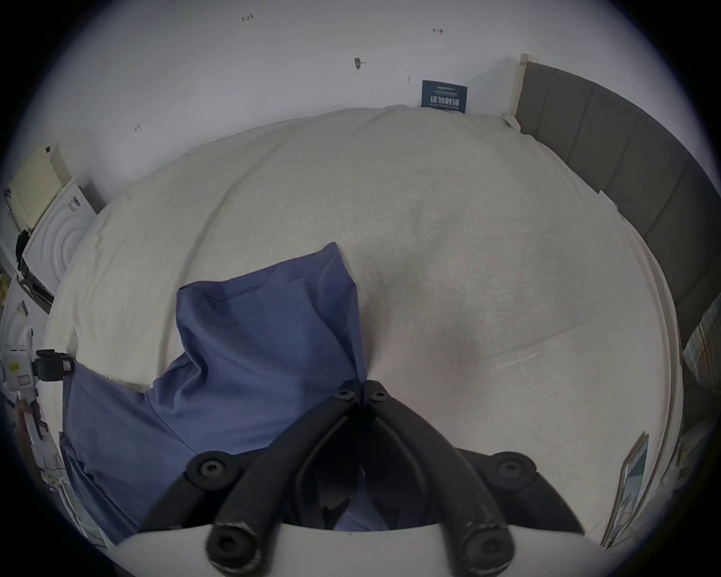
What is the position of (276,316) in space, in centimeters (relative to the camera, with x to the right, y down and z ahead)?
(-6.5, 2.1, 15.6)

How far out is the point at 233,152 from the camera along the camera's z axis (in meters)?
0.389

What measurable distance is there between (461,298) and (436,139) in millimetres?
352

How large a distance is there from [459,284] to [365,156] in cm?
25.0

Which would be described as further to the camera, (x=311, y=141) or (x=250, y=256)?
(x=311, y=141)

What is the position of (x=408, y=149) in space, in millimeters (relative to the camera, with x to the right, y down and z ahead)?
(80, -234, 303)

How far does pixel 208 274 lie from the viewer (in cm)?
18.6

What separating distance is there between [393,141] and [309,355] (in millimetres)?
378

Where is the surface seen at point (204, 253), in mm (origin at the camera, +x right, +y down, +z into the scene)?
(-180, -41, 202)

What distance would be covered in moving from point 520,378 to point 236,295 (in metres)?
0.241

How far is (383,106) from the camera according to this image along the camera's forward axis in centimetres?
56.9

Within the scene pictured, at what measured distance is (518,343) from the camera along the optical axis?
0.133 metres

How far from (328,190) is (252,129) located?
607 millimetres

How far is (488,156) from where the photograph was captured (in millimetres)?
298

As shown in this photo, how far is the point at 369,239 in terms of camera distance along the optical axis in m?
0.193

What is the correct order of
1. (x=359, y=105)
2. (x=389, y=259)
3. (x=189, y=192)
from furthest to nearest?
(x=359, y=105), (x=189, y=192), (x=389, y=259)

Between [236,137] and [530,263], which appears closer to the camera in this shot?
[530,263]

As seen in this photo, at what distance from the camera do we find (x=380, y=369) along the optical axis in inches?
5.27

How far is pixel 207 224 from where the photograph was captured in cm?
23.1

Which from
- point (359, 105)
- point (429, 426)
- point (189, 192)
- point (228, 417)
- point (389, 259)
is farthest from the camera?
point (359, 105)

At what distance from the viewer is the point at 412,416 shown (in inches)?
2.91

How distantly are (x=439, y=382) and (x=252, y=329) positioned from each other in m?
0.143

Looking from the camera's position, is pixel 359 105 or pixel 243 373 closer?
pixel 243 373
